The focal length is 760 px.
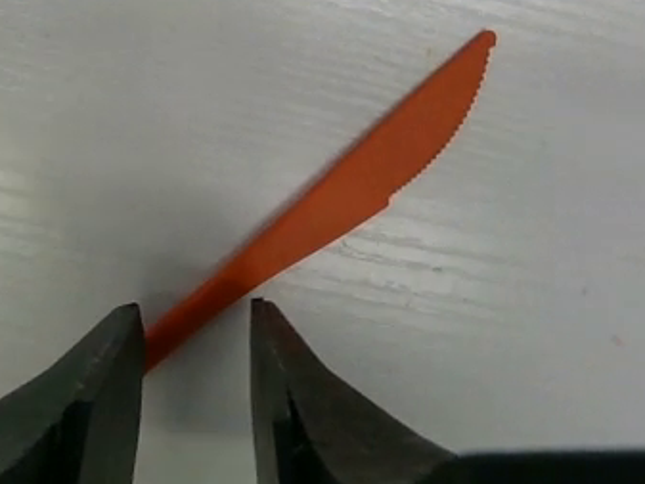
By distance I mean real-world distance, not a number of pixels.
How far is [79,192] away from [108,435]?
5.8 centimetres

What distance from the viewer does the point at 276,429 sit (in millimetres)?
87

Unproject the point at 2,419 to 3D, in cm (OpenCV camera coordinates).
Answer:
(-3.7, 2.1, 8.4)

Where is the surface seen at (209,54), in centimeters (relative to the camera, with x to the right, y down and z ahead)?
(-2.1, -3.5, 13.8)

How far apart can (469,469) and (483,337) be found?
5.58 inches

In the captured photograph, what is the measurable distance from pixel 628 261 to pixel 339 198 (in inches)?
2.63

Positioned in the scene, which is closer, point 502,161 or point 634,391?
point 502,161

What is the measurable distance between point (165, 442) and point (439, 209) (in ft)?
0.254

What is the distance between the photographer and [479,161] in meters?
0.158

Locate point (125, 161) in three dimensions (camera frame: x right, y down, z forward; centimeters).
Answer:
(-3.8, -1.5, 14.2)

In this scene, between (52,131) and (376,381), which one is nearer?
(52,131)

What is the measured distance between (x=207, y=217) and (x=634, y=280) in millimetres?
95

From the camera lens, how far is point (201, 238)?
15.0 centimetres

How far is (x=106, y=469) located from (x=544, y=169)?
0.107 meters

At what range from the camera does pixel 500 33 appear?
150 millimetres

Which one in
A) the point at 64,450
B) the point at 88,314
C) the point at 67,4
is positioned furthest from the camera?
the point at 88,314

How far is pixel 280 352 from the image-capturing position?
0.368 feet

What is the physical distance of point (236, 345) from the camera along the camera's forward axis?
0.160 metres

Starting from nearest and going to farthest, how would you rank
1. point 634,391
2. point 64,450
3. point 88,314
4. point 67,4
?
point 64,450 → point 67,4 → point 88,314 → point 634,391

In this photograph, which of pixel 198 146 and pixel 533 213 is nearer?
pixel 198 146

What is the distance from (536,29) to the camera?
15.1cm

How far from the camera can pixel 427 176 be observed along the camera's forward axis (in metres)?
0.156

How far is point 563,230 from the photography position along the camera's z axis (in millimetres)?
168
